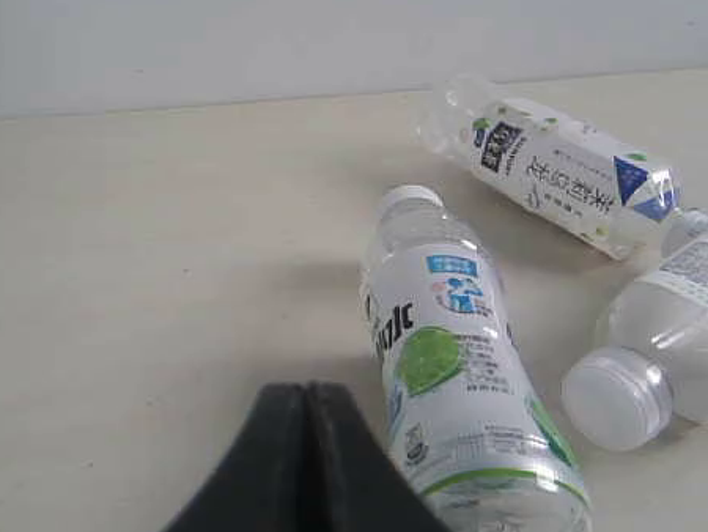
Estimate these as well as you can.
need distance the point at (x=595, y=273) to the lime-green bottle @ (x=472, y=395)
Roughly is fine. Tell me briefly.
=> roughly 21 centimetres
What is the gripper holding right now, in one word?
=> Nothing
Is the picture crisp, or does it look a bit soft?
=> It looks a bit soft and grainy, with the dark shape at the bottom especially blurry.
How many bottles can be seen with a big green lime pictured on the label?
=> One bottle has a big green lime pictured on its label.
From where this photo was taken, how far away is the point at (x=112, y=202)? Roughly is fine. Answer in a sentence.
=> The depth is 53 centimetres.
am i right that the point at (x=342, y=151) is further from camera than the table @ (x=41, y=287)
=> yes
